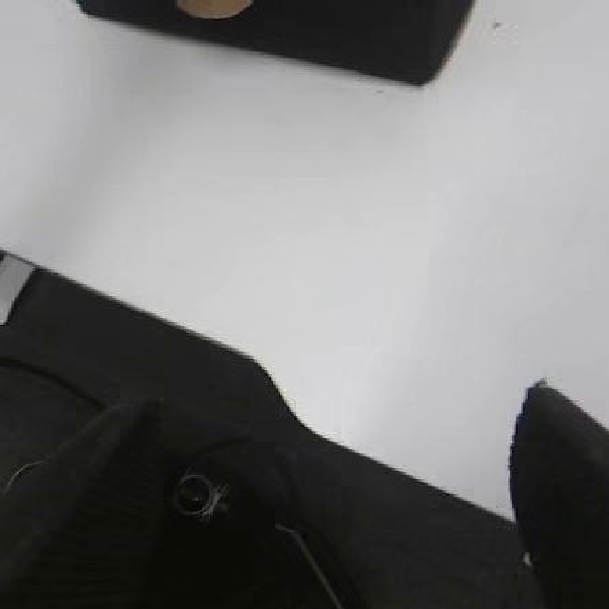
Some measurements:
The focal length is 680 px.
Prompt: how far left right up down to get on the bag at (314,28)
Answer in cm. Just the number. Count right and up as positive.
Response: -0.7, +5.8

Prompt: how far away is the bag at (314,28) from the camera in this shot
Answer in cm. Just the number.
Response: 36.9

